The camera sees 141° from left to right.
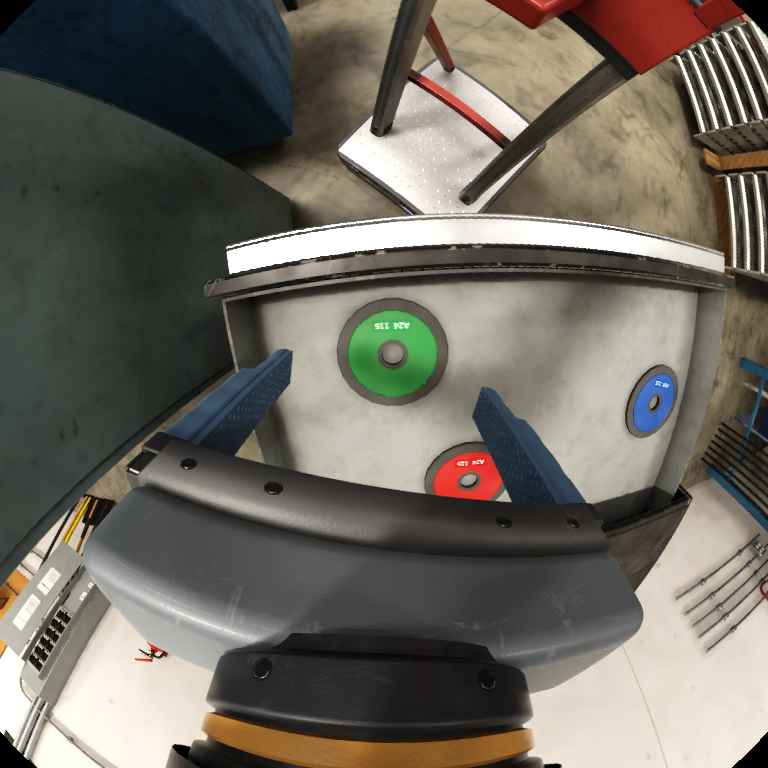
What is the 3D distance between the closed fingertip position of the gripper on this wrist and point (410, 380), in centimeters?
11.9

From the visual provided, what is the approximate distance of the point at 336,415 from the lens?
347 mm

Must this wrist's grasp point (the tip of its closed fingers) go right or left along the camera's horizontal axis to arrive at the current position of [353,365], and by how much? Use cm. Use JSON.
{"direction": "left", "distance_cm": 3.2}

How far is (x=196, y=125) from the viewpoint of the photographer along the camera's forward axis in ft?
2.02

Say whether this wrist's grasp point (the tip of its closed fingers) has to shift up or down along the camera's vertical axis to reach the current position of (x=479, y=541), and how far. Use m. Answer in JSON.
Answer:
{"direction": "down", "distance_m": 0.036}

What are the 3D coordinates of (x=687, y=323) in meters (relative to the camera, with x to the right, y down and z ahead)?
(0.434, -0.087, 0.290)

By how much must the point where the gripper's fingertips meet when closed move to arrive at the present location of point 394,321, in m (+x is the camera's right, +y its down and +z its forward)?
(0.009, -0.062, 0.093)

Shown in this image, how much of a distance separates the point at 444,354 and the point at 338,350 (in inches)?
4.25

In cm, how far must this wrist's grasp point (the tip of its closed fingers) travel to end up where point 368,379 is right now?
11.8

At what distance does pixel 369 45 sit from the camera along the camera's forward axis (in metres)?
0.78

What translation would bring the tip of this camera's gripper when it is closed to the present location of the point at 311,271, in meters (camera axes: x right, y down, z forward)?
(-0.058, -0.090, 0.024)

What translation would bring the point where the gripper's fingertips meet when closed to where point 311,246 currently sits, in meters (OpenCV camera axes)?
(-0.059, -0.111, 0.022)

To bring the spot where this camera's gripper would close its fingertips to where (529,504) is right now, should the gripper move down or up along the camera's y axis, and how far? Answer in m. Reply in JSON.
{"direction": "down", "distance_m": 0.034}

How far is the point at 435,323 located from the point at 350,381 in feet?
0.35

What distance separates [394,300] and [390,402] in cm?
10.8

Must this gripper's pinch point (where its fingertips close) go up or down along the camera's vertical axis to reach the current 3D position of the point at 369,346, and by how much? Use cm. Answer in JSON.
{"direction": "up", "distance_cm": 3.8}

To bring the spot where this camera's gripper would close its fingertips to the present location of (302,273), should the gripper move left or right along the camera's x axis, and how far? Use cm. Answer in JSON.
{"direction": "left", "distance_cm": 6.6}

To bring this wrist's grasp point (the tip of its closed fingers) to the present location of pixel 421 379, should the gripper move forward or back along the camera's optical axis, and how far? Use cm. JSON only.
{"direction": "forward", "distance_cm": 11.5}

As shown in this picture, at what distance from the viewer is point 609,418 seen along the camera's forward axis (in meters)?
0.34

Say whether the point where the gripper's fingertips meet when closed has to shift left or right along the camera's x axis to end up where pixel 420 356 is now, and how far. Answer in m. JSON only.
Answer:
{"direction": "right", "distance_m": 0.036}
